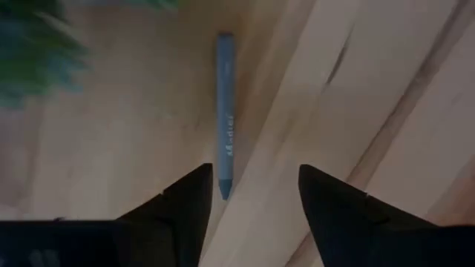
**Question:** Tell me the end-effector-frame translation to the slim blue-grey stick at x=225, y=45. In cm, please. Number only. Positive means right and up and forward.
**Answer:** (-1.7, +5.7, +2.6)

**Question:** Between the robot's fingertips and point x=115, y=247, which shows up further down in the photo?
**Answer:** point x=115, y=247

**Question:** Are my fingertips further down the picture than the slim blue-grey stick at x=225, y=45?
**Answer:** yes

